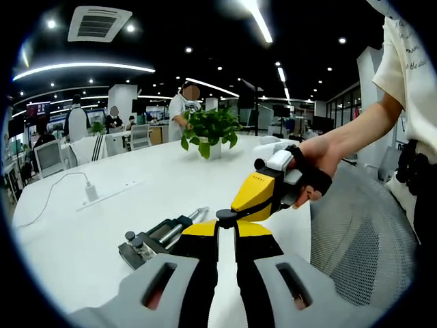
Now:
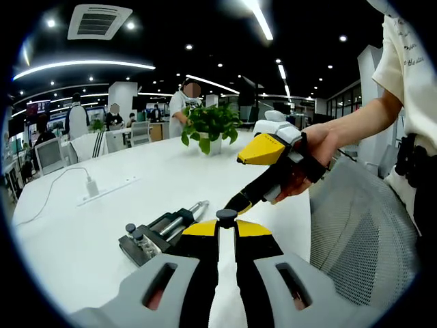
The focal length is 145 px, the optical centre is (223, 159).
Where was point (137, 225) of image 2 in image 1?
[137, 232]
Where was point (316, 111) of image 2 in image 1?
[316, 113]
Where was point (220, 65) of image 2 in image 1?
[219, 68]
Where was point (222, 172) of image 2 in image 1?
[221, 177]
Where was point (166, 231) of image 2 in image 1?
[166, 238]
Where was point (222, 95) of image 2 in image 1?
[221, 98]
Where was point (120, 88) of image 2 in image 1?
[120, 91]
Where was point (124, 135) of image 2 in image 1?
[124, 138]
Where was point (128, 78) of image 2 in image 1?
[127, 81]
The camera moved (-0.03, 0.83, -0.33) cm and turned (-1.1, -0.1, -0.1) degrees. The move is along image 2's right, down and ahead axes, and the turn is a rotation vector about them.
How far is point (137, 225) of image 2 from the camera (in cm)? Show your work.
Same point in image 1: (137, 232)
Lens distortion: too large to triangulate
Depth by eye ≈ 25.6 cm
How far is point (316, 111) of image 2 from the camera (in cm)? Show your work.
Same point in image 1: (316, 113)
Lens distortion: too large to triangulate
Depth by eye ≈ 486.5 cm
